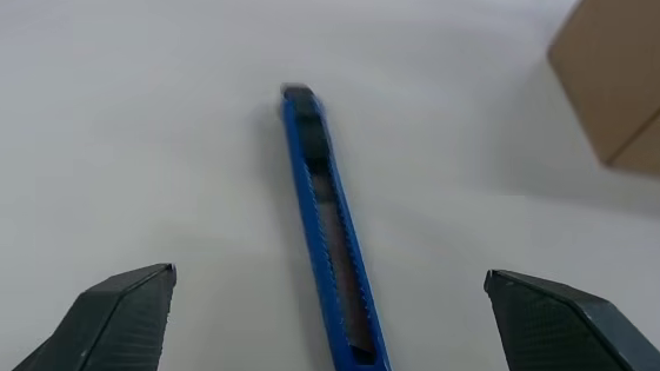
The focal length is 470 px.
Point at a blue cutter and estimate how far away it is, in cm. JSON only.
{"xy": [352, 325], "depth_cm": 12.0}
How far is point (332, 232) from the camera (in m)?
0.136
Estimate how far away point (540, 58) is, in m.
0.212
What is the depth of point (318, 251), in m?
0.131
